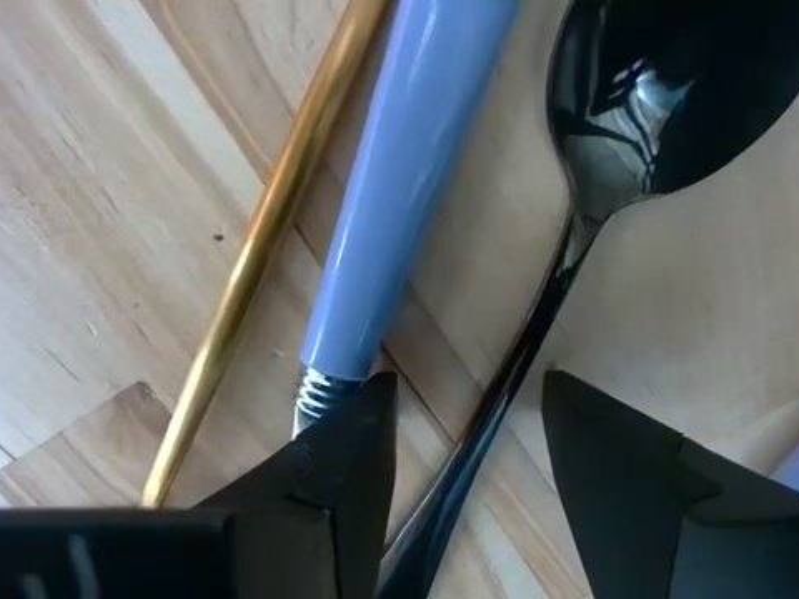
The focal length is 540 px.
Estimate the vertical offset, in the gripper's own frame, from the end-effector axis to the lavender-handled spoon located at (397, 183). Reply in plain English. You need 4.3 cm up.
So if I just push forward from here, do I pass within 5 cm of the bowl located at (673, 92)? No.
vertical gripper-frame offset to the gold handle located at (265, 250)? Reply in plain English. 3.0 cm up in the tool frame.
